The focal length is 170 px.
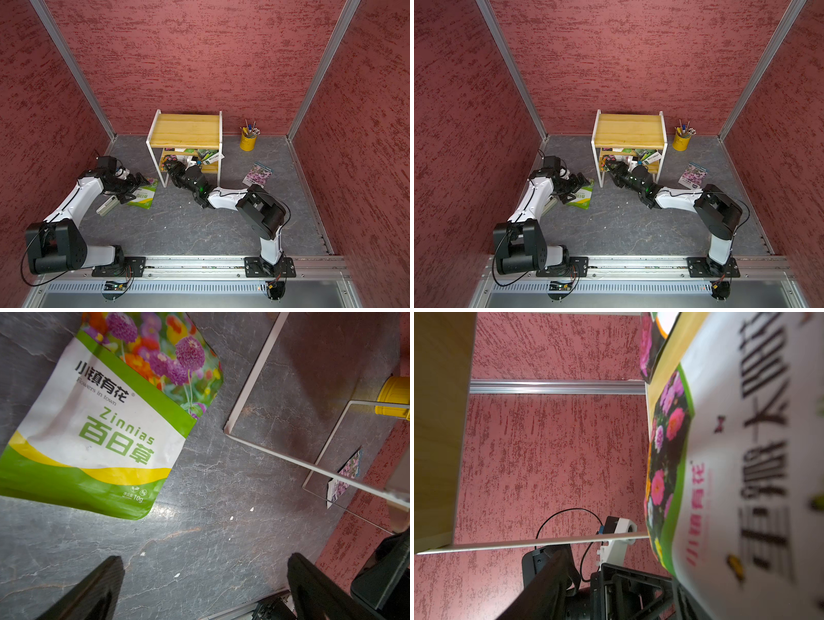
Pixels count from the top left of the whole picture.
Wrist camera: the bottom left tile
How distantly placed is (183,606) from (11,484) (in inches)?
11.68

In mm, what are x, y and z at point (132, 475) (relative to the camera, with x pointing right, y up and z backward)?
(-68, -8, -164)

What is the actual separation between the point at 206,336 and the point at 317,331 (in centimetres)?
18.9

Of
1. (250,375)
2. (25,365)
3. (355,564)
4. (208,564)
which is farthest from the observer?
(355,564)

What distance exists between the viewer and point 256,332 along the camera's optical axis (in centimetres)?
19.2

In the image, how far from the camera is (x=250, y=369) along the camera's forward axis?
205mm

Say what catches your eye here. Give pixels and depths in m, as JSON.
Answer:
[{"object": "zinnia bag", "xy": [93, 440], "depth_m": 0.136}]

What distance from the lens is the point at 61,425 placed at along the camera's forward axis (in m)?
0.122

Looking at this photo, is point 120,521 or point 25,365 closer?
point 25,365

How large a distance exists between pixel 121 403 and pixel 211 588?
0.334 metres

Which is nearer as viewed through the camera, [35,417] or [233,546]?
[35,417]

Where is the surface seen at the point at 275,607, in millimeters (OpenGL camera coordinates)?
(212, -398, -522)

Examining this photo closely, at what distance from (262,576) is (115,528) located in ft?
1.353

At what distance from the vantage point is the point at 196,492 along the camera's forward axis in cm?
22.5

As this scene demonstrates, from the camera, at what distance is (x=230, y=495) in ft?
0.873

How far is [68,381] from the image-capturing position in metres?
0.115

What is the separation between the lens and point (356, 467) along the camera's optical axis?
535 millimetres

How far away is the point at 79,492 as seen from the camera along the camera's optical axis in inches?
5.67
